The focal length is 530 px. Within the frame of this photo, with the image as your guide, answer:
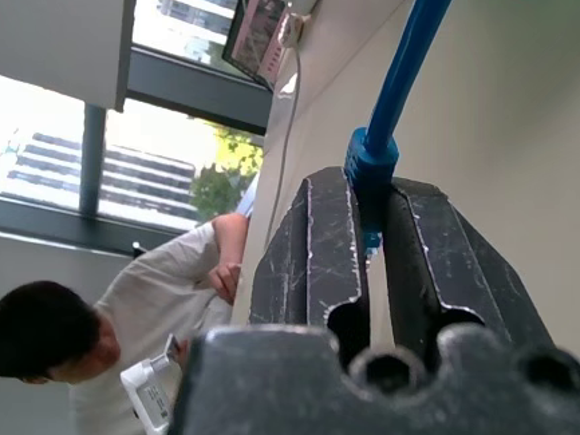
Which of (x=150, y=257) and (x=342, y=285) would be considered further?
(x=150, y=257)

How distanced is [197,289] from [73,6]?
23.09 inches

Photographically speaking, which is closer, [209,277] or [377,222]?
[377,222]

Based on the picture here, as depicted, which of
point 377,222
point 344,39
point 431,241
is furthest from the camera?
point 344,39

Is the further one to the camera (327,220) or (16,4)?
(16,4)

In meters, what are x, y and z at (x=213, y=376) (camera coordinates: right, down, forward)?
(-0.007, 0.014, 0.048)

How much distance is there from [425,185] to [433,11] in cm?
2.9

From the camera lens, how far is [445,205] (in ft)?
0.27

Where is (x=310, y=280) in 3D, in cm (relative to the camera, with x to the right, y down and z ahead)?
(0.3, 0.8, 6.5)

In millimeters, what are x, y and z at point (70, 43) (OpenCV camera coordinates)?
(-433, -345, 1048)

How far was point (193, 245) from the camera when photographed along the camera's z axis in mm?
1083

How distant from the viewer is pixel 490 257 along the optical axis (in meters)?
0.07

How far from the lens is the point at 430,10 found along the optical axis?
2.91 inches

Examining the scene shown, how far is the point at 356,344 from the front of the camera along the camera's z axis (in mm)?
64

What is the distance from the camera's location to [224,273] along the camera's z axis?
3.439ft

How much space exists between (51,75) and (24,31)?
0.12 metres

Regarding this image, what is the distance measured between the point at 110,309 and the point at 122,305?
2.5cm

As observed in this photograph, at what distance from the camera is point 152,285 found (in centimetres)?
106.0

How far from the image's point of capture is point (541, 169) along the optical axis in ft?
0.65

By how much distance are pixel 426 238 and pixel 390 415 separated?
3.4 cm

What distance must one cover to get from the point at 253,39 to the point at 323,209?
2.620ft

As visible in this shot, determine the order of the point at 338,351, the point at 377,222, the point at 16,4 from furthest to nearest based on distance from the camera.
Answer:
the point at 16,4 → the point at 377,222 → the point at 338,351

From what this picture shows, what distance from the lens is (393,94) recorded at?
83mm
